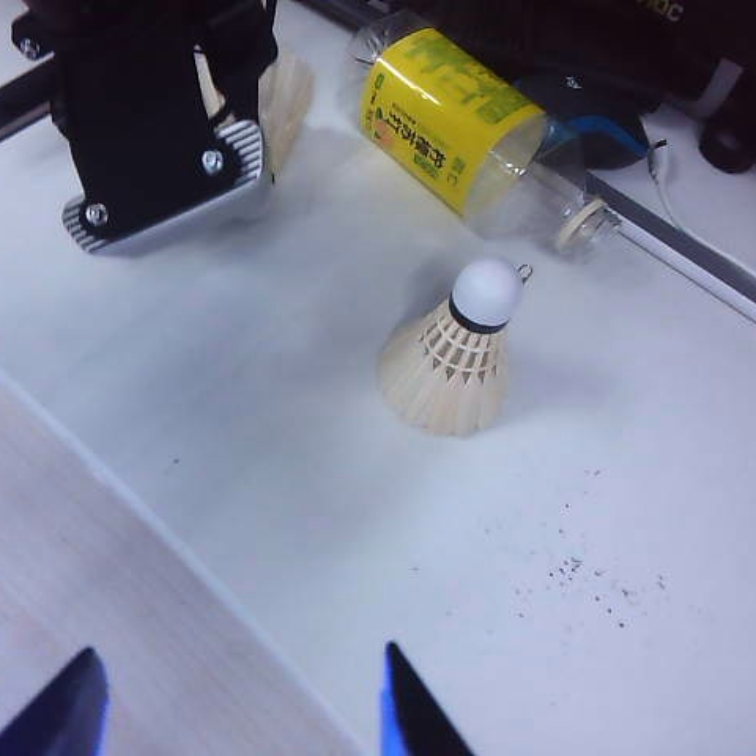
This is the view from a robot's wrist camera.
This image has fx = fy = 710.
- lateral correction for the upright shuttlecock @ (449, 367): right
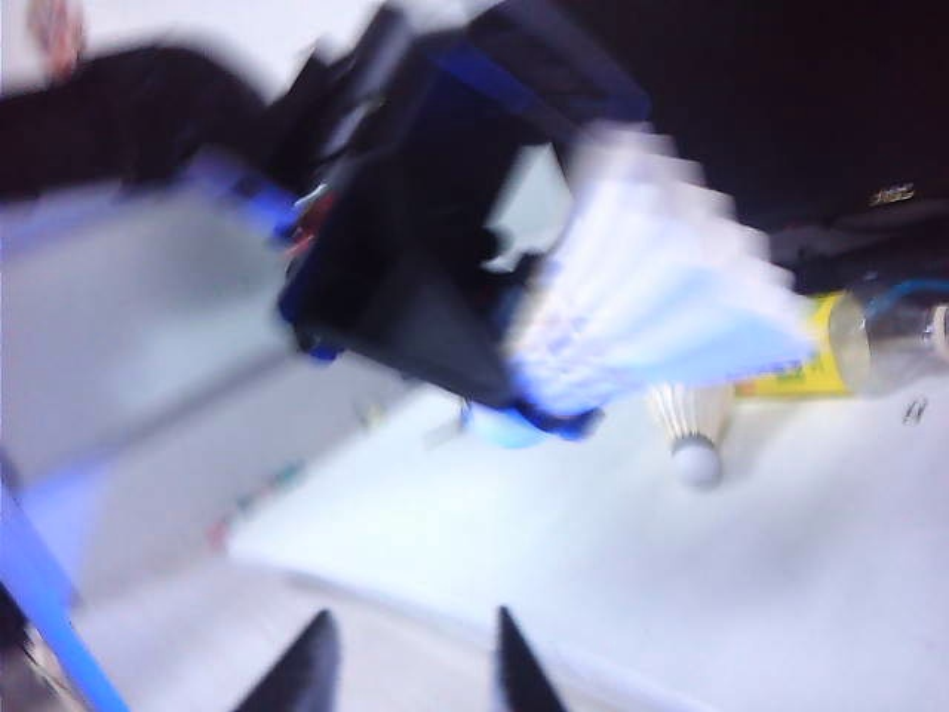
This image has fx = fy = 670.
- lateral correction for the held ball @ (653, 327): right
